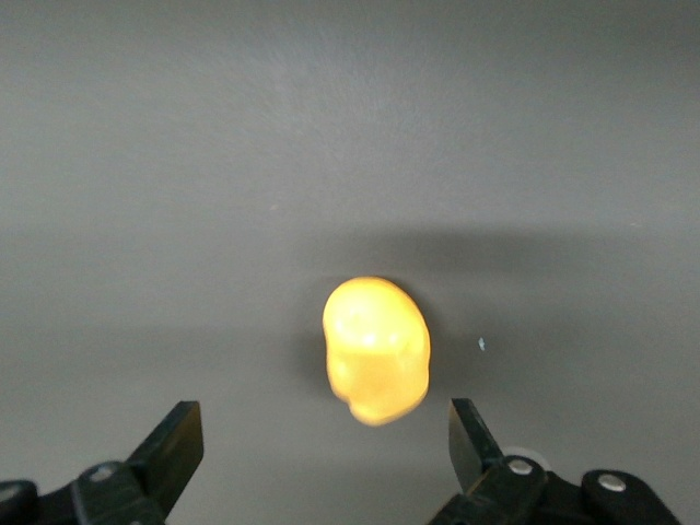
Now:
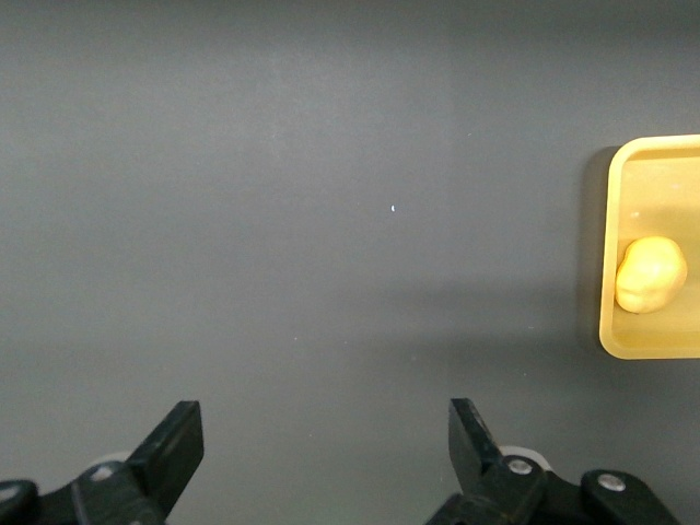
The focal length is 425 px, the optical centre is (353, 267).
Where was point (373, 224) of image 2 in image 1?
[445, 368]
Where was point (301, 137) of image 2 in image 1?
[324, 211]
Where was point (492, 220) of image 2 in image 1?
[658, 372]
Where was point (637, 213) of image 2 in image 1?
out of view
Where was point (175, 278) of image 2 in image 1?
[97, 432]
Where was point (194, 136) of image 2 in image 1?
[128, 198]
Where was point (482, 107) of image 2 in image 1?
[668, 175]
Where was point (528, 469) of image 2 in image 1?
on the gripper
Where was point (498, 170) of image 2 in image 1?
[681, 288]
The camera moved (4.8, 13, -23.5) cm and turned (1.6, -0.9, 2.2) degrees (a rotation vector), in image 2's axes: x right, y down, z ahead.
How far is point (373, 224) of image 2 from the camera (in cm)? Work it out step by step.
Same point in image 1: (445, 368)
Lens distortion: small
With the camera's turn undone = (445, 368) rotated by (-1.6, 0.9, -2.2) degrees = (457, 377)
Parallax in y = 377 − 224 = 153 px
Pixels from centre = 377 − 267 = 110 px
Depth = (focal length × move down − pixels from centre × move ahead) / parallax = (425 × 13 − 110 × (-23.5)) / 153 = (5525 − (-2585)) / 153 = 8110 / 153 = 53.0 cm
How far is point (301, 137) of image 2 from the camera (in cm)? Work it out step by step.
Same point in image 1: (324, 211)
Lens distortion: small
With the camera's turn undone = (324, 211) rotated by (-1.6, 0.9, -2.2) degrees = (329, 224)
Parallax in y = 224 − 137 = 87 px
Pixels from centre = 224 − 267 = -43 px
Depth = (focal length × move down − pixels from centre × move ahead) / parallax = (425 × 13 − (-43) × (-23.5)) / 87 = (5525 − 1010.5) / 87 = 4514.5 / 87 = 51.9 cm
